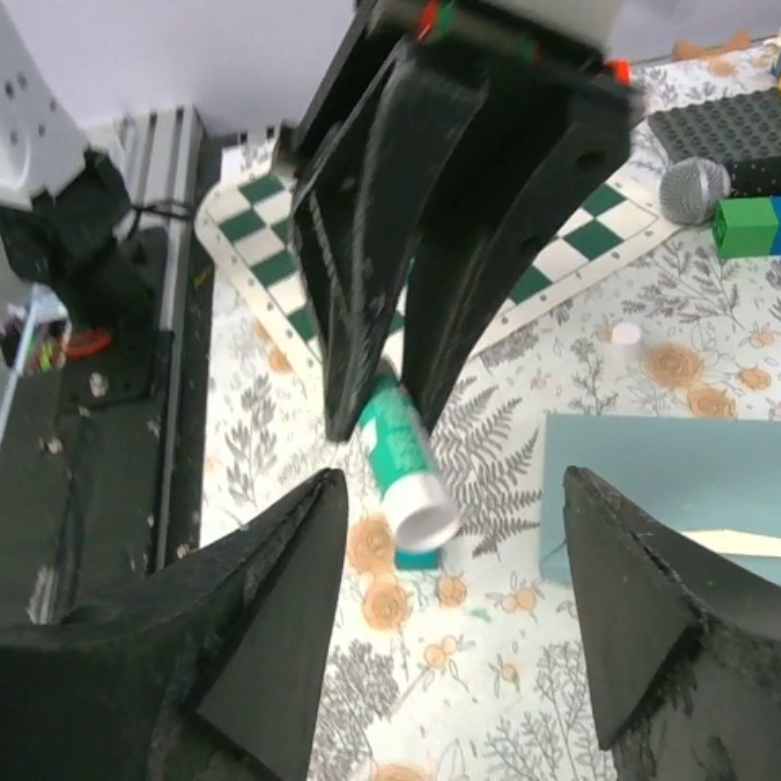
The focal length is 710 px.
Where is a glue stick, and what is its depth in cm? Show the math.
Location: (418, 508)
Edges: (372, 472), (429, 448)
Span in the image = sqrt((429 - 372)^2 + (472 - 448)^2) = 62 px
Actual span: about 1.8 cm
Depth = focal length * actual span / span in the image = 710 * 1.8 / 62 = 20.6 cm
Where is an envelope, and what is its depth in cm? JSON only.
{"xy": [778, 479], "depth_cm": 43.5}
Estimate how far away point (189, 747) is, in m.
0.07
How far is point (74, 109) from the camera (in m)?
0.75
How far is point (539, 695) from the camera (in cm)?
37.6
